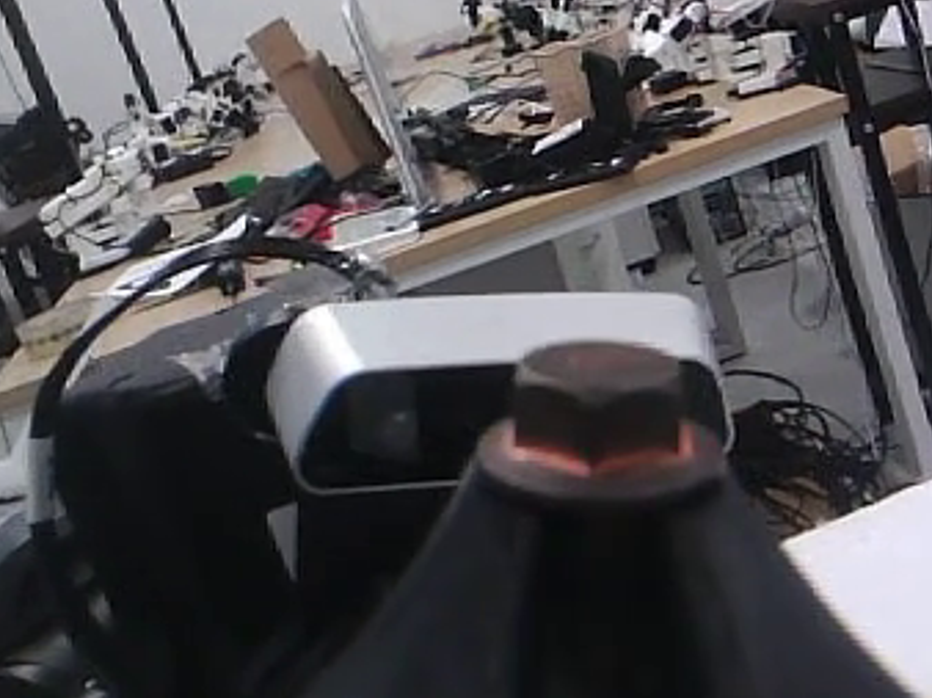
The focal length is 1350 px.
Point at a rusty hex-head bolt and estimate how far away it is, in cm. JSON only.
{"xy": [594, 401], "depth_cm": 10.7}
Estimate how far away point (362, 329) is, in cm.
21.4
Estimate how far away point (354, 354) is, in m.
0.208
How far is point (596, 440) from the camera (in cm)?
10.5
